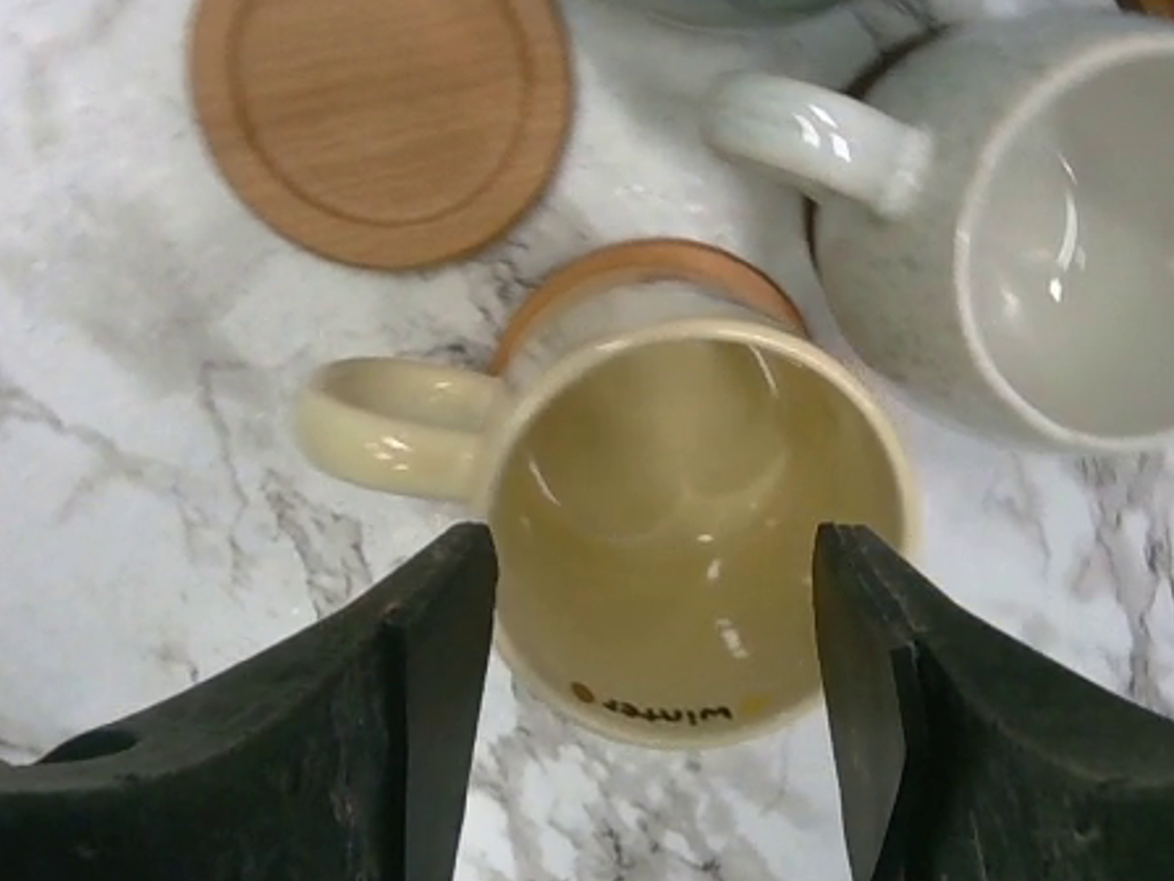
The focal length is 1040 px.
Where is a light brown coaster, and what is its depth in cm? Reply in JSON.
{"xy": [378, 48], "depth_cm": 24.4}
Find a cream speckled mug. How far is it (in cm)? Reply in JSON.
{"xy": [1073, 224], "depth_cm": 27.6}
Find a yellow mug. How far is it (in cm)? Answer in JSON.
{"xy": [653, 449], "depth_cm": 26.5}
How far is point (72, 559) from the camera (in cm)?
26.8
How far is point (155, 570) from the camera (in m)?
0.272
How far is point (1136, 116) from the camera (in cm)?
22.7
